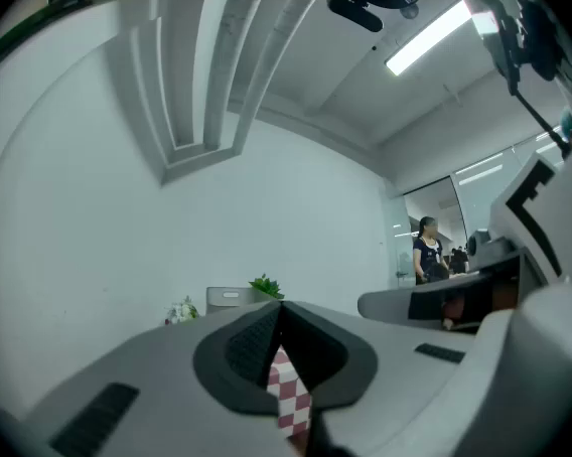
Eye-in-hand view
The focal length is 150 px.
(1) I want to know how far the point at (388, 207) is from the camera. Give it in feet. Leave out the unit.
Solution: 6.7
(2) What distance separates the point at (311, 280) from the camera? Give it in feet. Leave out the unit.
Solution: 3.9
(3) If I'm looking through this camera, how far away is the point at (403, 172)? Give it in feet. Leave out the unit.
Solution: 7.5
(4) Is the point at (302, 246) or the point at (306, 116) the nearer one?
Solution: point at (302, 246)
